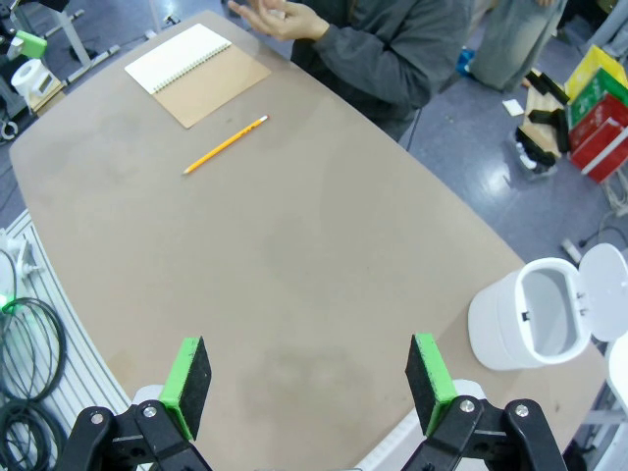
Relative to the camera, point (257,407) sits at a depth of 44 centimetres.
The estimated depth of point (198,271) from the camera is 50 centimetres.
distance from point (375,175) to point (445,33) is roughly 29 centimetres
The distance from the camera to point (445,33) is 51 centimetres.
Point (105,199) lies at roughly 54 centimetres from the camera.
